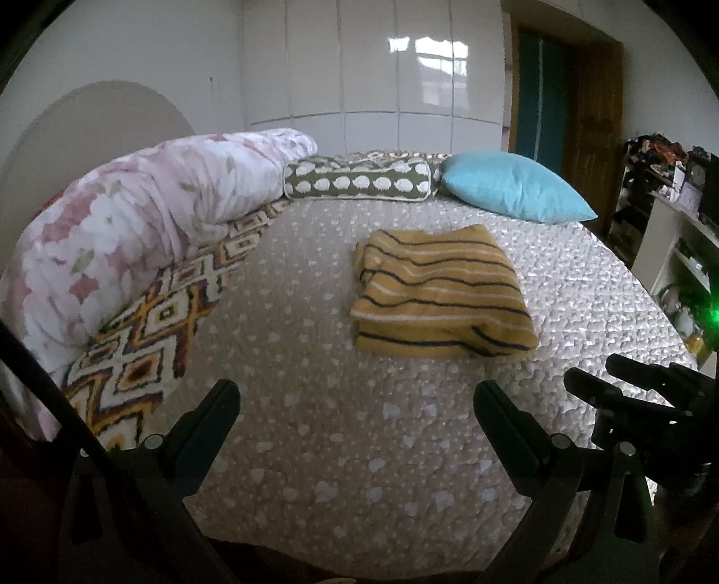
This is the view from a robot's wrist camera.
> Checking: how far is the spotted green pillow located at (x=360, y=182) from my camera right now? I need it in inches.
25.7 in
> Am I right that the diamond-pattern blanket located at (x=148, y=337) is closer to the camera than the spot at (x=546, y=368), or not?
nope
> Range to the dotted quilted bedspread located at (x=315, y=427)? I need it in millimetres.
230 mm
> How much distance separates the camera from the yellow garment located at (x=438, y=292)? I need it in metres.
0.295 m
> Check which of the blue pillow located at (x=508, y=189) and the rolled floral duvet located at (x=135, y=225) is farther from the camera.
the blue pillow
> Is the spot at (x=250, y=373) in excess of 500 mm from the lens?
nope
